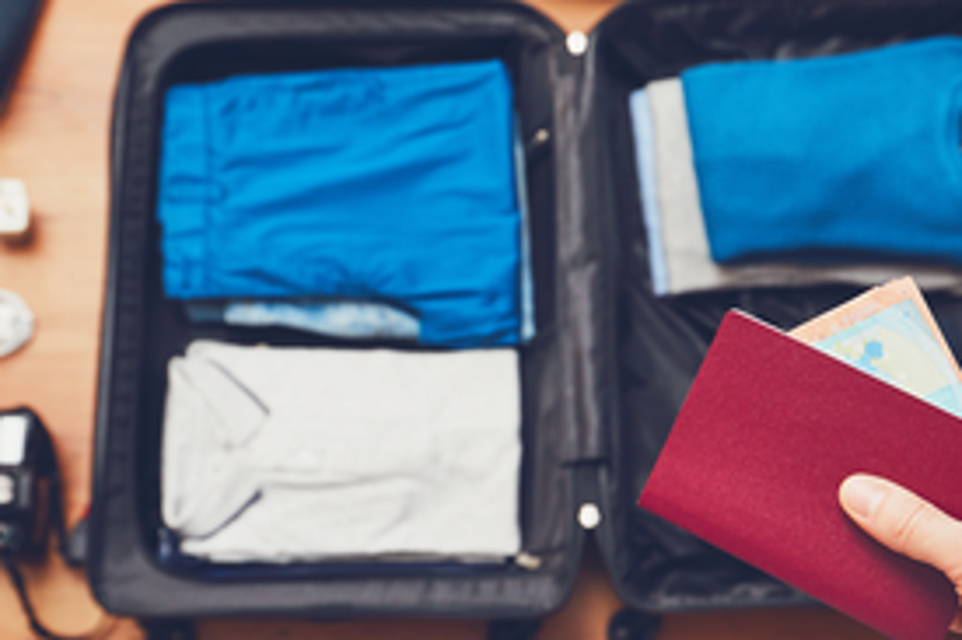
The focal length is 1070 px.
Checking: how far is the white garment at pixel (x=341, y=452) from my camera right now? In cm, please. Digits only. 106.3
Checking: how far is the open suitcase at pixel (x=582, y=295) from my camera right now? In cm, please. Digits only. 107.7
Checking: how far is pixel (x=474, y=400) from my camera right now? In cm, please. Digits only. 109.5
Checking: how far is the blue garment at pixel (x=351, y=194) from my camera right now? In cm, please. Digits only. 109.6
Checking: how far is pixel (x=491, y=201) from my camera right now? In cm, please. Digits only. 109.5
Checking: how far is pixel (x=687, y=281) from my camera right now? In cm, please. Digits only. 112.1
